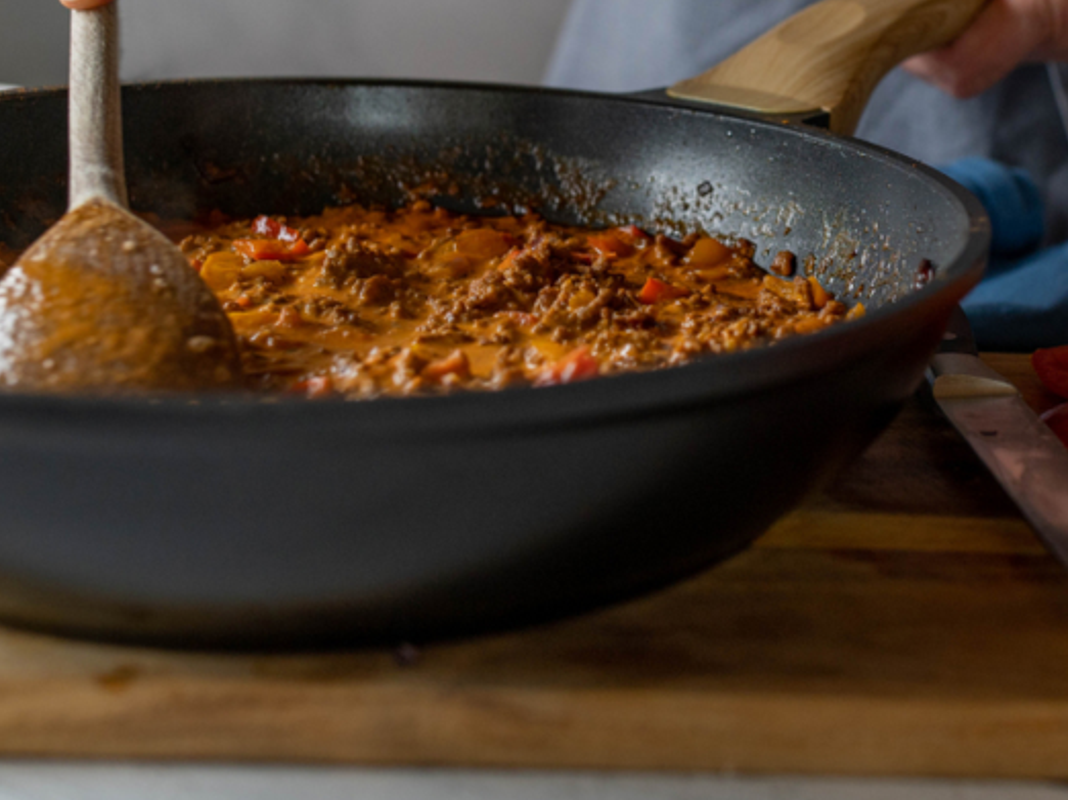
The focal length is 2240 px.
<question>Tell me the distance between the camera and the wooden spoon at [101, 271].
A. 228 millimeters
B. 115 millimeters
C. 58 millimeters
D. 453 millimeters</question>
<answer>D.</answer>
